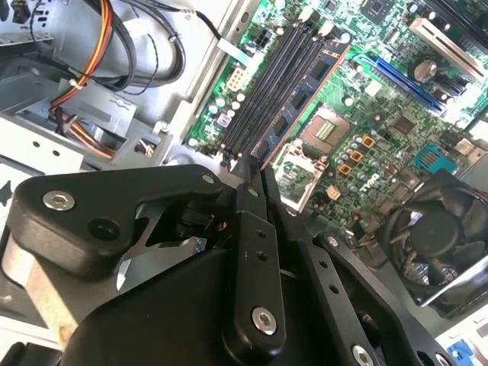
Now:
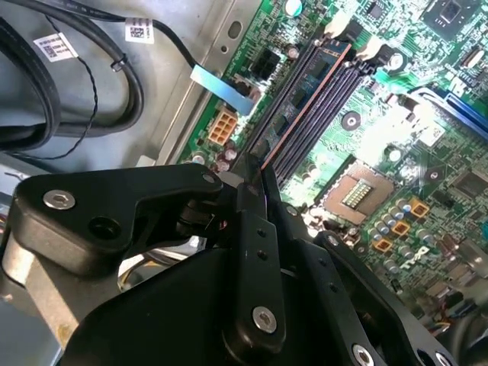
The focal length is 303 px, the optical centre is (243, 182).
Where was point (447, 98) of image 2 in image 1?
[378, 62]
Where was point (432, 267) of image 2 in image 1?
[383, 190]
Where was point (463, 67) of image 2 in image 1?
[388, 42]
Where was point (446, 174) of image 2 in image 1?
[385, 117]
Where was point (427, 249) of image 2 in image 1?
[378, 176]
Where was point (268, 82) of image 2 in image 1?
[265, 51]
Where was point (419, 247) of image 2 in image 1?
[372, 174]
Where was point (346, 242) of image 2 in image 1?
[319, 167]
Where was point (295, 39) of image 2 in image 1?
[282, 23]
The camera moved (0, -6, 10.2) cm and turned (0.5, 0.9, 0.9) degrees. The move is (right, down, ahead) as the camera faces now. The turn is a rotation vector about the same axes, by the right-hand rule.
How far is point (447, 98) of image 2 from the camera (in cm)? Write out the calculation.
In image 1: (378, 62)
Lens distortion: small
With the camera's turn undone = (378, 62) rotated by (-0.5, -0.9, -0.9) degrees = (370, 64)
Disparity in x = 370 - 447 = -77 px
Pixels from centre = 370 - 243 = 127 px
Depth = (focal length * move right - pixels from centre * move ahead) / disparity = (303 * 0 - 127 * 10.2) / (-77) = (0 - 1295.4) / (-77) = -1295.4 / (-77) = 16.8 cm
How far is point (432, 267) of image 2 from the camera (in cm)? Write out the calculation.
In image 1: (383, 190)
Lens distortion: small
With the camera's turn undone = (383, 190) rotated by (-0.5, -0.9, -0.9) degrees = (377, 190)
Disparity in y = 190 - 267 = -77 px
Pixels from centre = 190 - 182 = 8 px
Depth = (focal length * move down - pixels from centre * move ahead) / disparity = (303 * (-6) - 8 * 10.2) / (-77) = (-1818 - 81.6) / (-77) = -1899.6 / (-77) = 24.7 cm
